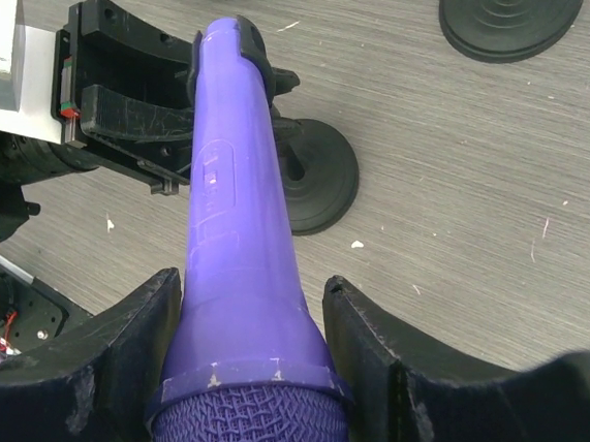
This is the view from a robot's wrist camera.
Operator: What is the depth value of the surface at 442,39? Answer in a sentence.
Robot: From the lens, the surface at 442,39 is about 0.424 meters away.
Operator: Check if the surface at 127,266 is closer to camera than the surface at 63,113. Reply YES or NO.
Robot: NO
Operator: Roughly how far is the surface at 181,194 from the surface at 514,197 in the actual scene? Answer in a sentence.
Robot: Going straight from the surface at 181,194 to the surface at 514,197 covers 0.317 meters.
